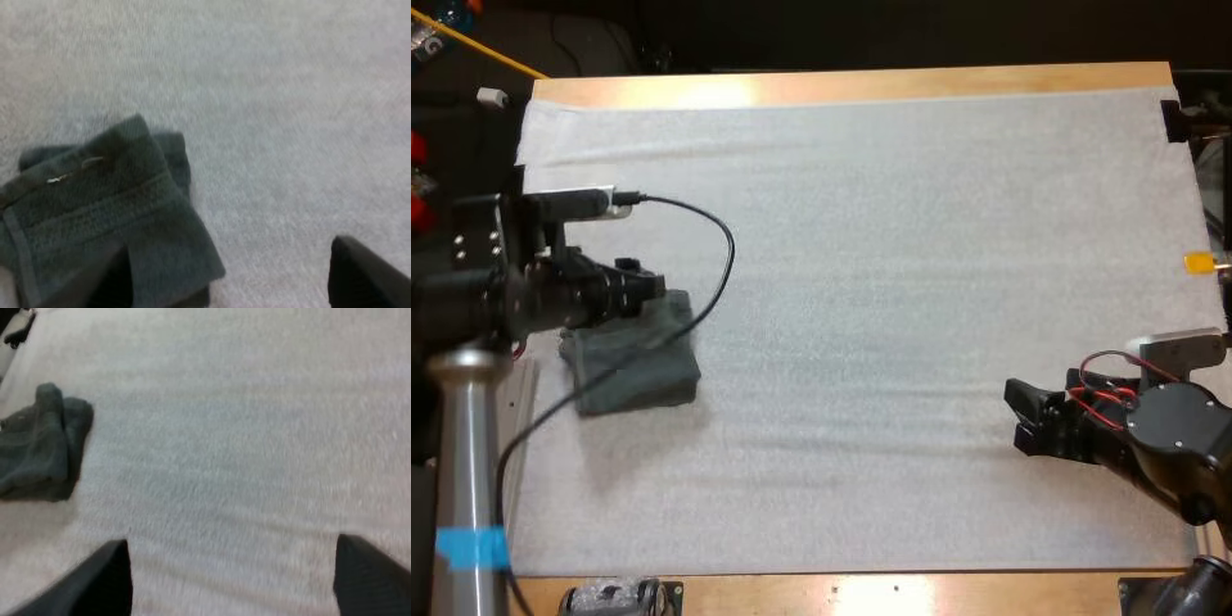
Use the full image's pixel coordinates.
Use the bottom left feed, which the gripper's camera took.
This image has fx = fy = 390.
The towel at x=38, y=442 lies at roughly 56.9 cm from the camera.
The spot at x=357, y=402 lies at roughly 41.6 cm from the camera.
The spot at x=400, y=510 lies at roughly 35.7 cm from the camera.
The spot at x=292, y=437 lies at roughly 43.3 cm from the camera.
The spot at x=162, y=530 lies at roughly 46.0 cm from the camera.
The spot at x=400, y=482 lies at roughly 36.6 cm from the camera.
